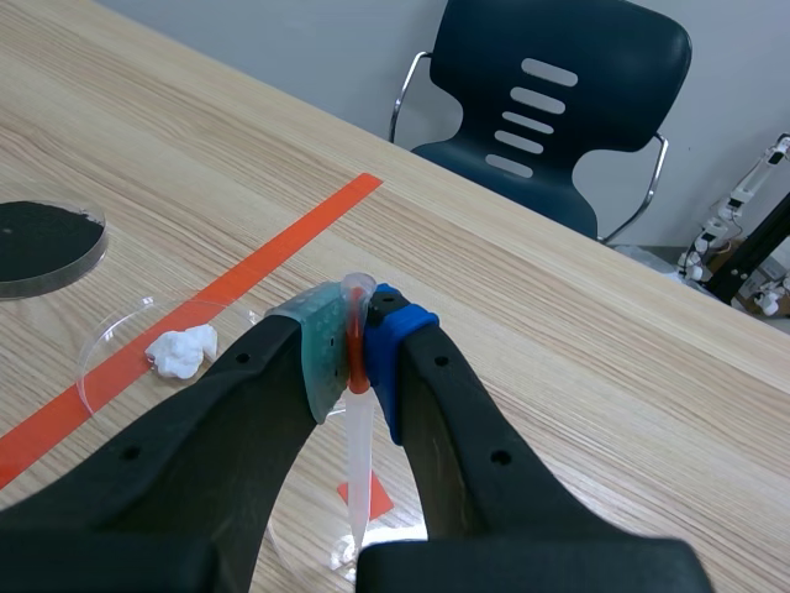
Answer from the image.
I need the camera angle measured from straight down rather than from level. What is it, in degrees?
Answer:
45°
